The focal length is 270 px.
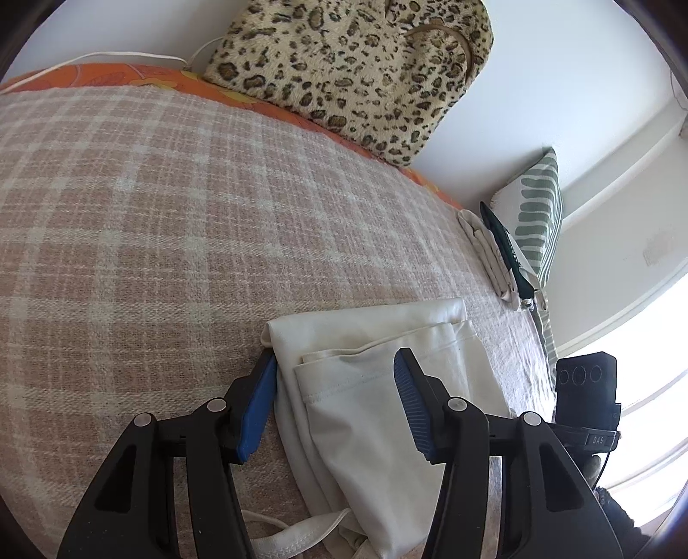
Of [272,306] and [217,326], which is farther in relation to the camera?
[272,306]

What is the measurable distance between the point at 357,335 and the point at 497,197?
0.876m

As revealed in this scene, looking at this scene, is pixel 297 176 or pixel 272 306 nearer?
pixel 272 306

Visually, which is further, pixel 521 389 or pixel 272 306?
pixel 521 389

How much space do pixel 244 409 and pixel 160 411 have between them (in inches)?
1.69

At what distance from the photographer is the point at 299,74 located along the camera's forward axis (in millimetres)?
247

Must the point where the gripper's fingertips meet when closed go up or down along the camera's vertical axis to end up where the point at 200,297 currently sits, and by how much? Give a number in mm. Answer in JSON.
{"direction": "up", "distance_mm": 29}

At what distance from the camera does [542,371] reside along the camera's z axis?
522 mm

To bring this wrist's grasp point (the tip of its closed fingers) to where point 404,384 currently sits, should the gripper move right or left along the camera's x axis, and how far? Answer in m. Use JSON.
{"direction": "right", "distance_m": 0.027}

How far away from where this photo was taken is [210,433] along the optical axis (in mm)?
61

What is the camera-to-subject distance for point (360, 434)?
4.12 inches

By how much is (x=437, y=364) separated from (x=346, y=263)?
9.7 centimetres

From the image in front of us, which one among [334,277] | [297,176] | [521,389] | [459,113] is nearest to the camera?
[334,277]

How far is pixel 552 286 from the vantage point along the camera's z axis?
4.081ft

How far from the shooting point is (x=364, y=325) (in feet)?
0.486

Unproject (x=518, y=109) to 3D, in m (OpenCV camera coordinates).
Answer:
(0.466, -0.458, 0.453)

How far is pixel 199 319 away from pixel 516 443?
13.4 centimetres

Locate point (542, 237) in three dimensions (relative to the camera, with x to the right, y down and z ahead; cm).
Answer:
(67.4, -15.7, 67.7)

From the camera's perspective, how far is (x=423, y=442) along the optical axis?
70 mm

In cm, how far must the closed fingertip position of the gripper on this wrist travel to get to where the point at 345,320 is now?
2.0

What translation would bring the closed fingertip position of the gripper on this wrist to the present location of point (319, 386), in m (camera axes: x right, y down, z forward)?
(-0.008, 0.009, -0.023)

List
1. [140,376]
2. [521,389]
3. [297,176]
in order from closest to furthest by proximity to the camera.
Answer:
[140,376], [297,176], [521,389]

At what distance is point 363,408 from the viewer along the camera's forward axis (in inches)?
4.52

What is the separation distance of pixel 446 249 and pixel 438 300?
0.175m

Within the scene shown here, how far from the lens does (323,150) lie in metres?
0.267

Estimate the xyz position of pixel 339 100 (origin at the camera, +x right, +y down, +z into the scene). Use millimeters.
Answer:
(1, -247, 292)

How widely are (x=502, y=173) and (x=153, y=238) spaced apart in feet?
3.045
